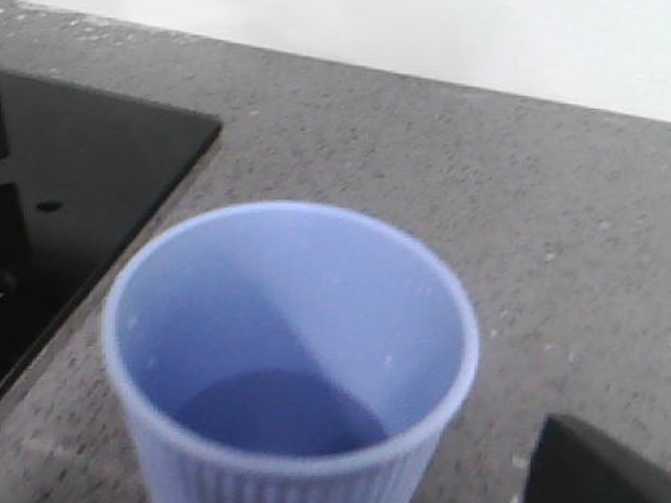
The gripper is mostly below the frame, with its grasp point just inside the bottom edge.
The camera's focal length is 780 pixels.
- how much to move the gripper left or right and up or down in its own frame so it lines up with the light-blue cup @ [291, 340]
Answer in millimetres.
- Shift 15 mm to the right and 28 mm down.
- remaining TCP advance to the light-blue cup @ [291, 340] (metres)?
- Approx. 0.10 m.
